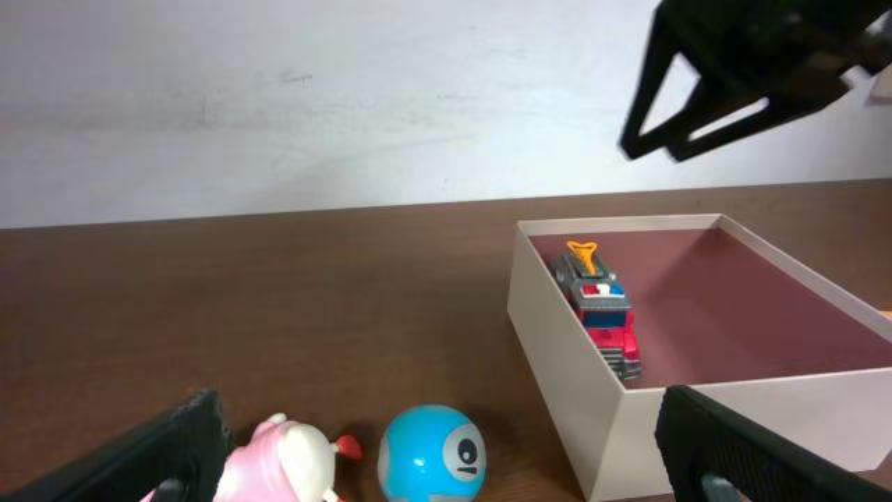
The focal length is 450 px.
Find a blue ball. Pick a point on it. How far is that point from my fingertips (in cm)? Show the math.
Where the fingertips would meet: pixel (442, 412), depth ~ 9.5 cm
Blue ball: pixel (432, 458), depth ~ 22.4 cm
Forward = object depth - fingertip depth = 22.4 - 9.5 = 12.9 cm
Right of the fingertips ~ -0.6 cm
Down from the fingertips ~ 6.9 cm
Straight-line distance = sqrt(forward**2 + right**2 + down**2) = sqrt(12.9**2 + (-0.6)**2 + 6.9**2) = 14.6 cm
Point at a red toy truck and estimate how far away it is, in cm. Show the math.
Position in the image: (593, 290)
Edges: (568, 249), (640, 368)
Apparent size = sqrt((640 - 568)**2 + (368 - 249)**2) = 139 px
Actual size ~ 10.5 cm
Depth = focal length * actual size / apparent size = 450 * 10.5 / 139 = 34.0 cm
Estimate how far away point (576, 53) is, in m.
0.585
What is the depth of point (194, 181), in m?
0.563
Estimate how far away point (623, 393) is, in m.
0.215
